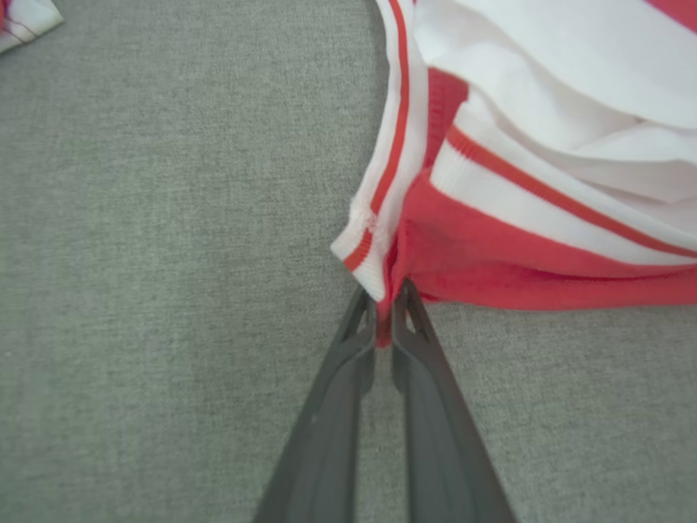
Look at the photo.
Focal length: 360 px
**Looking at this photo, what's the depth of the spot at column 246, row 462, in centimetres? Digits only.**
9.9

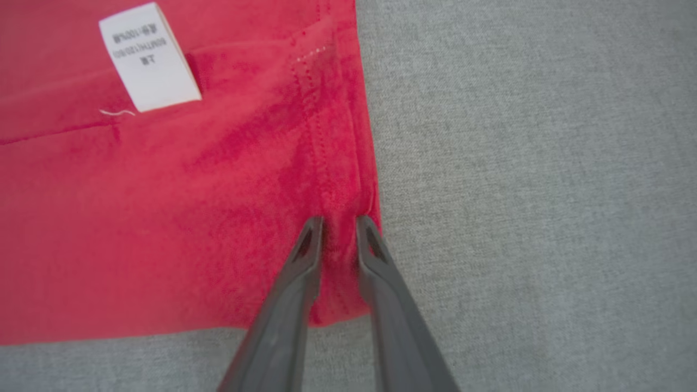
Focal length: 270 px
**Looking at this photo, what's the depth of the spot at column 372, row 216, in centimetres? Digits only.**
10.2

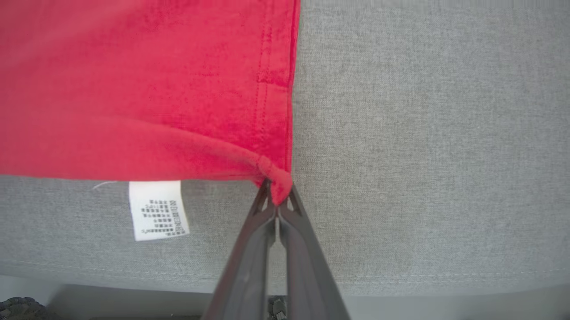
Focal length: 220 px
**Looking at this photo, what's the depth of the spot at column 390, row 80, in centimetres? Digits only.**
13.1

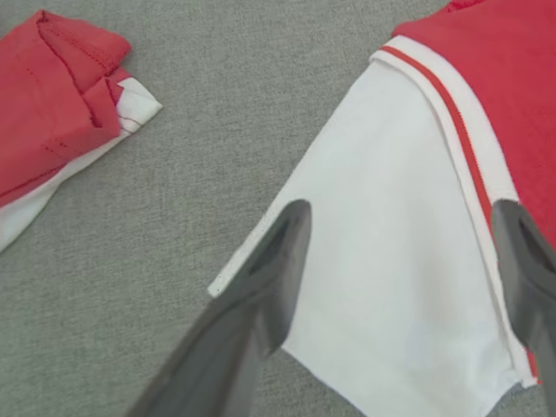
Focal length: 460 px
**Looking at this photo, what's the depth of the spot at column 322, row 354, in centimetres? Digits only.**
15.1

